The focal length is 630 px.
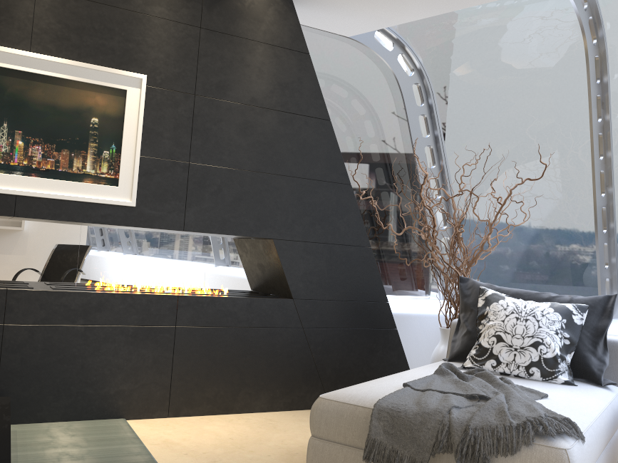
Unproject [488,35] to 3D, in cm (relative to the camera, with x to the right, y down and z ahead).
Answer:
(153, -166, 534)

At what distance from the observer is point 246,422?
397 centimetres

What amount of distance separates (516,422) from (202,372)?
2.15 meters

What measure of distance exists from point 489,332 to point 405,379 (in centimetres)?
74

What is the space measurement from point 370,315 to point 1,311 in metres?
2.43

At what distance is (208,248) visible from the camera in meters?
4.44

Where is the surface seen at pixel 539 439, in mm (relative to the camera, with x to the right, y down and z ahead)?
(894, 804, 2450)

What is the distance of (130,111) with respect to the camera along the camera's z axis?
3809 mm

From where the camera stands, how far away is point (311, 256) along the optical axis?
173 inches

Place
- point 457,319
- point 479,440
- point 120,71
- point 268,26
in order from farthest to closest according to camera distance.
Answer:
point 457,319 > point 268,26 > point 120,71 > point 479,440

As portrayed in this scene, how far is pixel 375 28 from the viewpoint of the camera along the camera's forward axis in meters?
5.00

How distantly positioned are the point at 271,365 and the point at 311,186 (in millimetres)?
1250

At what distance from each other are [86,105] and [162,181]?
0.62 meters

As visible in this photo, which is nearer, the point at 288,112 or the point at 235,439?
the point at 235,439

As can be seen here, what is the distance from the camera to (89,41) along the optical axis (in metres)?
3.71

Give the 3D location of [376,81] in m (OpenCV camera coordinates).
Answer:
(0.61, -1.37, 5.77)

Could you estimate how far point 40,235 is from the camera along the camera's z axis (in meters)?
3.93

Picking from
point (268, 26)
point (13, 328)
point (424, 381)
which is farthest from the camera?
point (268, 26)

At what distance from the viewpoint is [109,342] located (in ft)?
12.4

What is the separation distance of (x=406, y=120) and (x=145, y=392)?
3466mm

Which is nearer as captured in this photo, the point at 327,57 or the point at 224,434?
the point at 224,434

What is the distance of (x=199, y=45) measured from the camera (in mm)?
4024
